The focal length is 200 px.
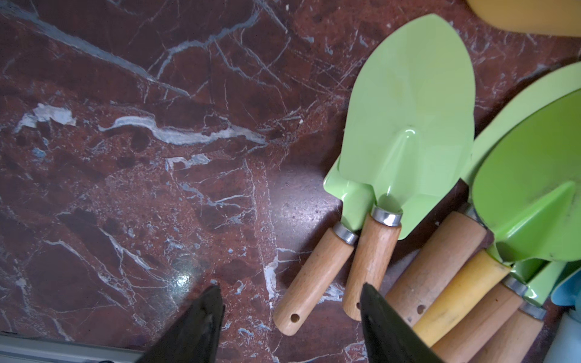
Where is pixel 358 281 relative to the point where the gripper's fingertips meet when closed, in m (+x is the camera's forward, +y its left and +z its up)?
(0.049, -0.049, -0.017)

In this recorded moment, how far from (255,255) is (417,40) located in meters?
0.182

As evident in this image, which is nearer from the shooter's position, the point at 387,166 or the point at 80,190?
the point at 387,166

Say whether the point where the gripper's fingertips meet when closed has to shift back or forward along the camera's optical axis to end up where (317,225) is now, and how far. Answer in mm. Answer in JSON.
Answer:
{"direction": "forward", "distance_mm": 68}

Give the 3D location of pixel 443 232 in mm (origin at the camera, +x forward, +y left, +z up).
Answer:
(140, -106, -34)

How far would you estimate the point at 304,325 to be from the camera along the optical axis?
0.195m

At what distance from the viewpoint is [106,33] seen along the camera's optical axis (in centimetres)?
13.4

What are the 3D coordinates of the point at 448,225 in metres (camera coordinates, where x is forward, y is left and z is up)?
(0.139, -0.109, -0.029)

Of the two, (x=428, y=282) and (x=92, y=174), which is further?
(x=92, y=174)

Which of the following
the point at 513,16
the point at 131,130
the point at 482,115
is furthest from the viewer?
the point at 131,130

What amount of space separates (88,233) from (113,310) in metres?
0.087

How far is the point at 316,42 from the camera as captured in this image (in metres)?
0.125

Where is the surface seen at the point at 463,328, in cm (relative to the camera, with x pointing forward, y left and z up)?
(15.0, -12.9, -10.3)

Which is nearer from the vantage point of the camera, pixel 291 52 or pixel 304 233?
pixel 291 52

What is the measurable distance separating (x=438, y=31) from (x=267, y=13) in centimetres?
10.0

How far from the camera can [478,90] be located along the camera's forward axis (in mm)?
126

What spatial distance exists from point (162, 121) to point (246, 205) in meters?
0.084

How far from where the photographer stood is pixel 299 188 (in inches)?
6.11

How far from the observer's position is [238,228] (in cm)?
17.0

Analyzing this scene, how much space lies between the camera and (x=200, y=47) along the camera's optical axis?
5.18 inches

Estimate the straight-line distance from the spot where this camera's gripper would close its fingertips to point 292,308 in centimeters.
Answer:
7.0

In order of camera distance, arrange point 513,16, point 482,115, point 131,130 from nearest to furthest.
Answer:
1. point 513,16
2. point 482,115
3. point 131,130

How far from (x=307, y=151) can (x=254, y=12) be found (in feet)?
0.285

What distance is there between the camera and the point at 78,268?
198 mm

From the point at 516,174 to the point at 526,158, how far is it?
10mm

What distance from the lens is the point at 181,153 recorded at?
0.154 meters

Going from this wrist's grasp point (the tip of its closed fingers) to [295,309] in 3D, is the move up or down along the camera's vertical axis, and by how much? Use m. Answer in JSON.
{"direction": "down", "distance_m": 0.041}
